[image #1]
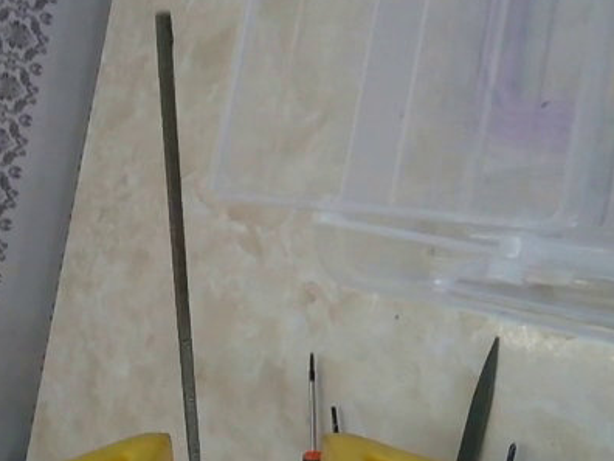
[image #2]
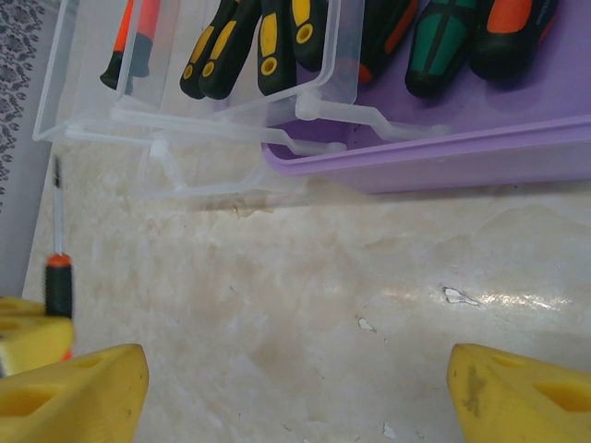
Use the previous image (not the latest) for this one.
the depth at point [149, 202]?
49.7 centimetres
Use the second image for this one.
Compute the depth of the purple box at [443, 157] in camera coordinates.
12.4 centimetres
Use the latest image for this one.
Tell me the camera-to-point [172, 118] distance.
16.1 centimetres
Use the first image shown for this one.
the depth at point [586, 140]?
24.8 centimetres
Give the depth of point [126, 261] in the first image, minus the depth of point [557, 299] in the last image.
35.7 centimetres
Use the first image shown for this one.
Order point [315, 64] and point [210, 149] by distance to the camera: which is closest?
point [315, 64]
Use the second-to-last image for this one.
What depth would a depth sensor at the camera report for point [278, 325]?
35.9 centimetres
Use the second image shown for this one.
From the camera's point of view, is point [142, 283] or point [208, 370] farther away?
point [142, 283]
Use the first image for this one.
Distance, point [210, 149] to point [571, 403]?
29.5 centimetres
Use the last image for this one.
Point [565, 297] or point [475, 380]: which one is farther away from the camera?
point [565, 297]
